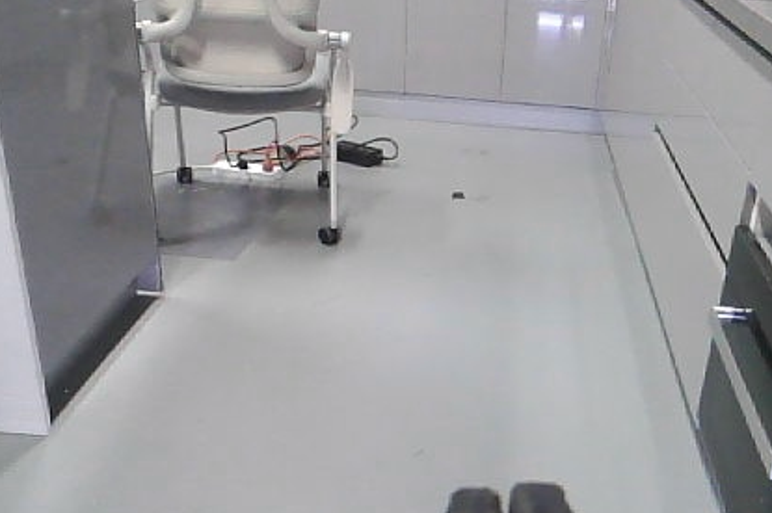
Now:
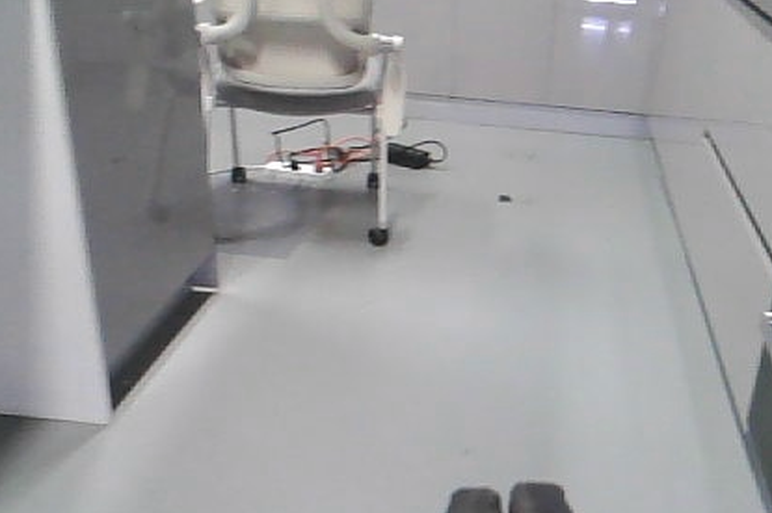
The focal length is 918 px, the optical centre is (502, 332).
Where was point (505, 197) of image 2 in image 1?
[458, 194]
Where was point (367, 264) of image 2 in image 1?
[318, 264]
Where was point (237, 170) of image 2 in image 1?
[183, 170]
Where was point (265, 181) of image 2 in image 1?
[212, 181]
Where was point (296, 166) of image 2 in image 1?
[245, 165]
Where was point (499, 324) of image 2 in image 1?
[453, 322]
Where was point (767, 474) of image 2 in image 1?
[719, 468]
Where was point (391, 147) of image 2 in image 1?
[342, 145]
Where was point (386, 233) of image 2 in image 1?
[336, 232]
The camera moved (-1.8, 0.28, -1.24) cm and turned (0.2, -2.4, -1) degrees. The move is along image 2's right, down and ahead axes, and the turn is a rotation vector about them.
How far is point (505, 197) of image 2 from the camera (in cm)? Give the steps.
In image 1: (458, 194)
Lens distortion: small
Without the rotation = (458, 194) rotated by (-0.2, 2.4, 1) degrees = (499, 197)
Parallax in x = 499 − 505 = -6 px, too small to triangulate
Depth ≈ 308.5 cm
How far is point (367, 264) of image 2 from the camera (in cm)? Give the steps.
In image 1: (318, 264)
Lens distortion: small
Without the rotation = (318, 264) rotated by (-0.2, 2.4, 1) degrees = (359, 265)
Parallax in x = 359 − 367 = -8 px, too small to triangulate
Depth ≈ 250.9 cm
